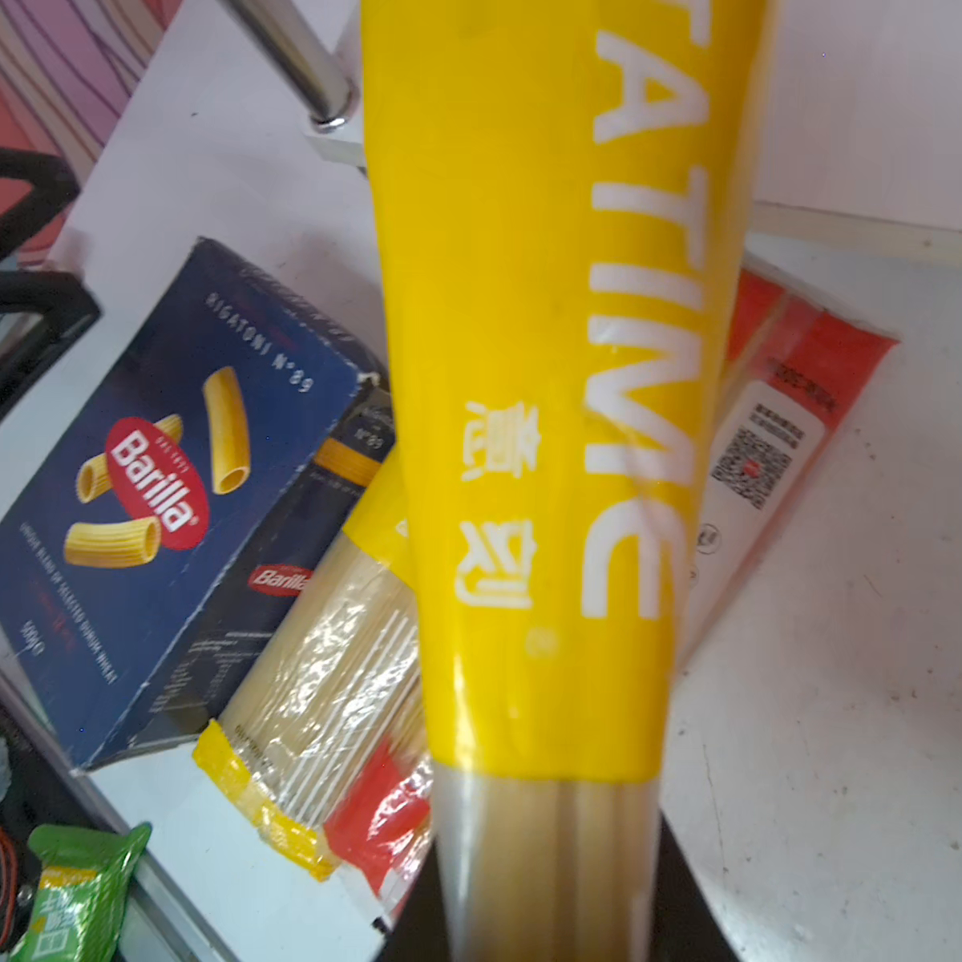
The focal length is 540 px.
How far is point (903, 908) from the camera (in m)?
0.181
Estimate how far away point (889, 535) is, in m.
0.207
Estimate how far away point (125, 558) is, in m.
0.243
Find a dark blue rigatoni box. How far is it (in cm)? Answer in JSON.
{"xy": [165, 529], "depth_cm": 24.0}
